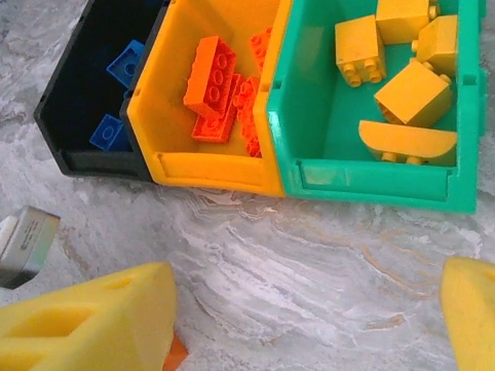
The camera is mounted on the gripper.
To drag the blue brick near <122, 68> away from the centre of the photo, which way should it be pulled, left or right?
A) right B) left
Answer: B) left
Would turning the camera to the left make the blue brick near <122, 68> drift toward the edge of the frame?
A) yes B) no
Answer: B) no
